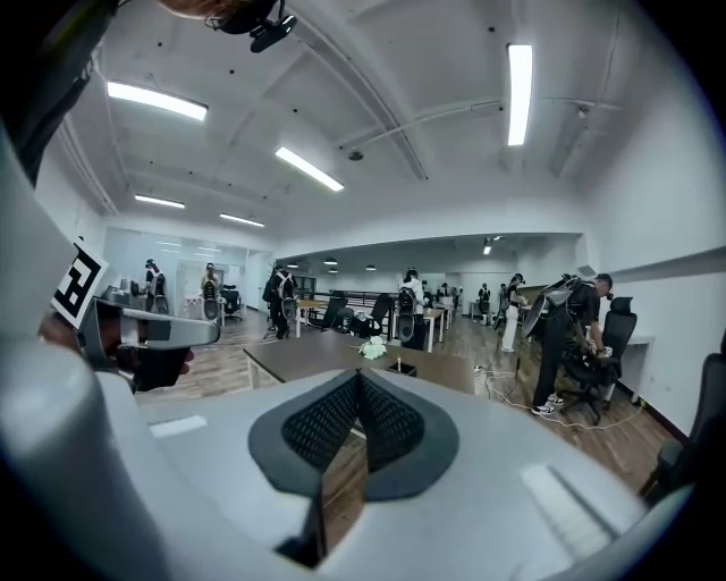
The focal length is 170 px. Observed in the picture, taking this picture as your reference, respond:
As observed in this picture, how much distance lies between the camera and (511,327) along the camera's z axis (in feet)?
8.639

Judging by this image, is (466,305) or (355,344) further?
(466,305)

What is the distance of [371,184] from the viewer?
359.0 centimetres

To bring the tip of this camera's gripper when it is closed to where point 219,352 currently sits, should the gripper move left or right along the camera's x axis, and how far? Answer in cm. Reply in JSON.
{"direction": "left", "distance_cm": 233.5}

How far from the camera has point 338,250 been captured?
169.21 inches

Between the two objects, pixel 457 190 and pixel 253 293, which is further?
pixel 253 293

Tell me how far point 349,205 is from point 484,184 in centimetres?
294.6

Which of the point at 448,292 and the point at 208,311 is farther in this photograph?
the point at 448,292

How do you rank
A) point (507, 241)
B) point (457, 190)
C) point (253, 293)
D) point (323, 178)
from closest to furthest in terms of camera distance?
point (323, 178), point (457, 190), point (507, 241), point (253, 293)

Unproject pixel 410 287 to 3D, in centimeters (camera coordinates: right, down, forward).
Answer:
(79.8, 2.5, 272.3)

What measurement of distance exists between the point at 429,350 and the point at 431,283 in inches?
118.42

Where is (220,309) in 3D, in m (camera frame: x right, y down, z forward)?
(-3.854, 0.636, 3.932)

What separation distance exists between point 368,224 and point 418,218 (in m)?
1.135

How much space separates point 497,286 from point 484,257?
1.030 metres

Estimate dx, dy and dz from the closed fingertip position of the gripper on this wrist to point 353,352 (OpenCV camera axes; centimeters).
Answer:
(-4.2, 37.5, 95.8)

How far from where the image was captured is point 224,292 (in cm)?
402.4

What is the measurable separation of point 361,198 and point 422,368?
12.839 feet

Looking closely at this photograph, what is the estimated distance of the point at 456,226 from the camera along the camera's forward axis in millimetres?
2660

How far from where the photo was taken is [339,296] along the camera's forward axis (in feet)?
13.069

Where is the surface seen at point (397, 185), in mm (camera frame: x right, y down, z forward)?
(776, -2130, 3289)

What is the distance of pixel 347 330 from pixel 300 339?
1.820m

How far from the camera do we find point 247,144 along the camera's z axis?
229.0cm

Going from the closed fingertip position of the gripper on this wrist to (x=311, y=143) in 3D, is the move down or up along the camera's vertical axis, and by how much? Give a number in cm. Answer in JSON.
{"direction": "up", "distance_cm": 255.4}

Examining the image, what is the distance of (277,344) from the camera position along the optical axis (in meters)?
1.085

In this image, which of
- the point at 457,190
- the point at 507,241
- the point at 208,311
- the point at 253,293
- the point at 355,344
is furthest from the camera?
the point at 253,293

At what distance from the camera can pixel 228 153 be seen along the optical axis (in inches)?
95.43

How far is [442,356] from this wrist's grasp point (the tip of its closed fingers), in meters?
1.105
